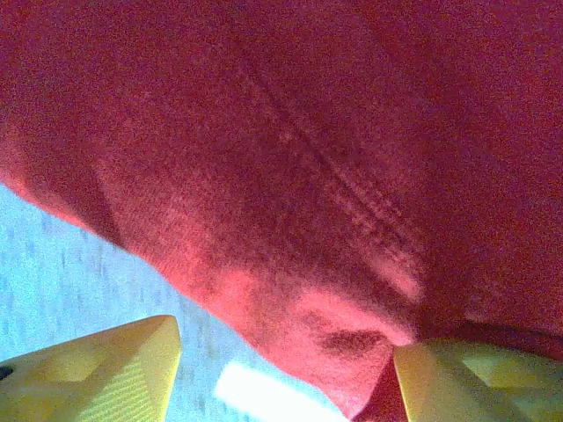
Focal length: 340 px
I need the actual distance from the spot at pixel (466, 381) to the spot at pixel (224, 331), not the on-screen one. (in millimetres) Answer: approximately 81 millimetres
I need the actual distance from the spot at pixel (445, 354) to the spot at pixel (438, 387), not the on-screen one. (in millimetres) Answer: approximately 6 millimetres
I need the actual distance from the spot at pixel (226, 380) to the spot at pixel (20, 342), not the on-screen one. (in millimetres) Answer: approximately 77 millimetres
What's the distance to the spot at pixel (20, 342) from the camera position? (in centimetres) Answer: approximately 12.4 centimetres
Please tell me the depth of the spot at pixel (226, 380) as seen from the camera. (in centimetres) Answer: approximately 12.4 centimetres
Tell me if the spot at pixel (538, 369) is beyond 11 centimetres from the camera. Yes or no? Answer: no
